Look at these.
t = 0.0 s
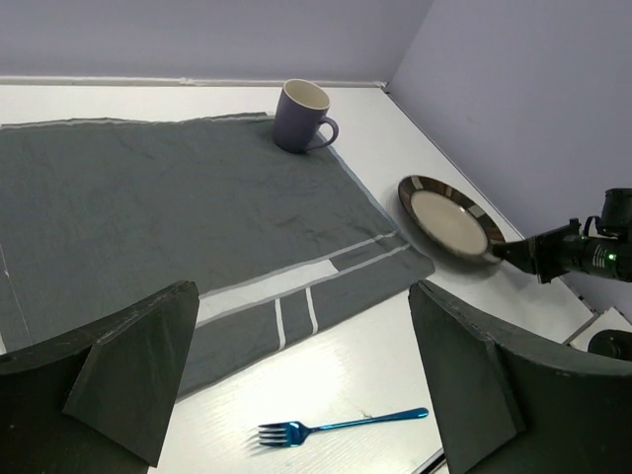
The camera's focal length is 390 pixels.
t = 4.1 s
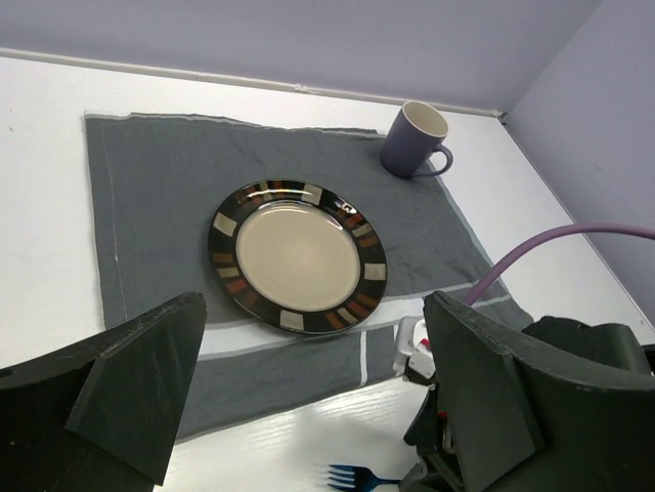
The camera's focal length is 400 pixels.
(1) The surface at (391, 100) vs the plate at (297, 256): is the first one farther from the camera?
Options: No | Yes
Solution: Yes
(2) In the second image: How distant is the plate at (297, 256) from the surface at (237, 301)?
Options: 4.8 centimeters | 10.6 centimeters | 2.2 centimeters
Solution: 10.6 centimeters
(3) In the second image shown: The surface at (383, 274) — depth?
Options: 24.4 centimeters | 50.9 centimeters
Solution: 50.9 centimeters
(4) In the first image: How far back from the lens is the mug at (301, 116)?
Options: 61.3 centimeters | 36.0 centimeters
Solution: 61.3 centimeters
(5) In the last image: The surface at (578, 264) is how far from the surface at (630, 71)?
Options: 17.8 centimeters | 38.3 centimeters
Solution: 38.3 centimeters
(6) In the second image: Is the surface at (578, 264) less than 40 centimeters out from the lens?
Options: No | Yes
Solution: No
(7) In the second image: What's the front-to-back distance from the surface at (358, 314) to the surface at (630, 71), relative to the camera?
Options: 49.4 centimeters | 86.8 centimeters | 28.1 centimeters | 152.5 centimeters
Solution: 28.1 centimeters
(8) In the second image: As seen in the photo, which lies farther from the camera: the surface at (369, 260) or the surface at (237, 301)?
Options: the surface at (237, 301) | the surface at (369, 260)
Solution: the surface at (369, 260)
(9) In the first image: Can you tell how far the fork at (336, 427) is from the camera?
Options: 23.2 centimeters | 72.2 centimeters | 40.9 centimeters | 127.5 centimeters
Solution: 40.9 centimeters
